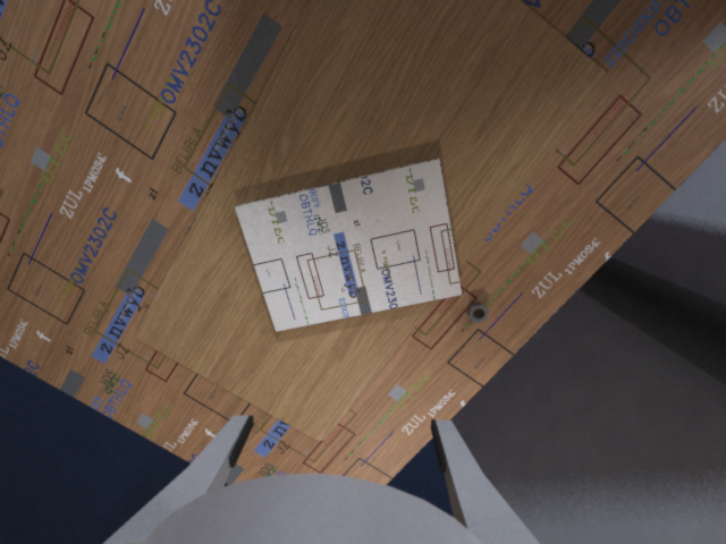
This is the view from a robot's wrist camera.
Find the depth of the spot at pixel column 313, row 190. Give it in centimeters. about 35.8 centimeters
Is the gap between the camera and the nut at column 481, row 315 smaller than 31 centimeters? no
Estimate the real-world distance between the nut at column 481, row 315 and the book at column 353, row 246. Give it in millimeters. about 159 millimeters
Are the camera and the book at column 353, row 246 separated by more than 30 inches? no
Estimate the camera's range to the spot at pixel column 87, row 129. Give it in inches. about 14.2 inches
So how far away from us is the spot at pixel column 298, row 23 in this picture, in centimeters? about 32.5 centimeters
